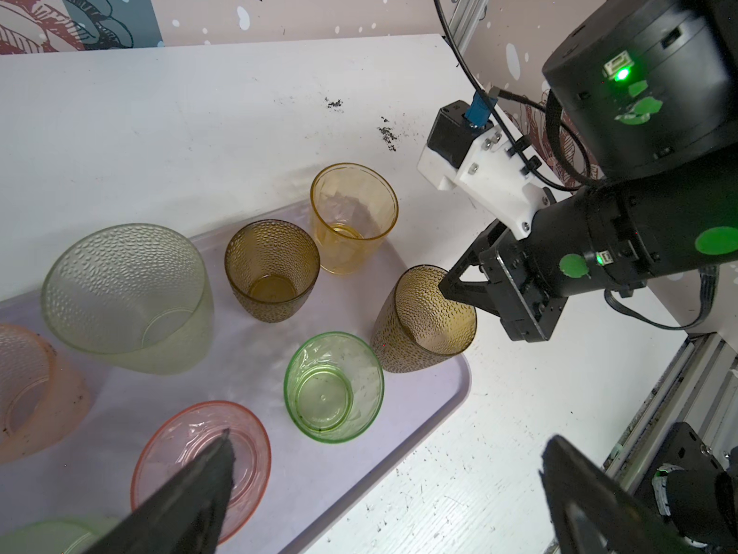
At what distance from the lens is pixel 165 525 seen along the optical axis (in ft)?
0.23

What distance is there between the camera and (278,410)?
29.1 centimetres

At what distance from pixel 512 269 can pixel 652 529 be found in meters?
0.14

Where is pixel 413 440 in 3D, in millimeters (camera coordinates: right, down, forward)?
(43, 147, 307)

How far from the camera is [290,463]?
0.908ft

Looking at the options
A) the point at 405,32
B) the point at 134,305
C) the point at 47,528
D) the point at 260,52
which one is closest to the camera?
the point at 47,528

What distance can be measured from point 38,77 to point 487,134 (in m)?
0.49

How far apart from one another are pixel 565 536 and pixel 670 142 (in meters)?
0.14

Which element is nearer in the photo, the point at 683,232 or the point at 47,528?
the point at 683,232

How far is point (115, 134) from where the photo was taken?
364mm

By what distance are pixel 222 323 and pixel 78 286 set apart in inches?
4.65

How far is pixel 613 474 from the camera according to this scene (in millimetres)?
352

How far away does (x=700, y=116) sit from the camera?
0.11m

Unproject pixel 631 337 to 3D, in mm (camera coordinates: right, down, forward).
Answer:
(385, 82, 444)

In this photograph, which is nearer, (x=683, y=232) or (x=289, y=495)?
(x=683, y=232)

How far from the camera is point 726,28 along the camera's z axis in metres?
0.10

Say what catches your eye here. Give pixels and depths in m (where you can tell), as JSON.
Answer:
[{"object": "amber glass", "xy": [353, 218]}, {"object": "pink glass", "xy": [165, 454]}, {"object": "tray", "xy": [250, 351], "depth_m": 0.306}, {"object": "brown glass", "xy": [422, 323]}, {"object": "frosted glass", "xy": [128, 297]}, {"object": "green glass", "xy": [333, 386]}]

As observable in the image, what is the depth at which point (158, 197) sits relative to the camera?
0.35 meters
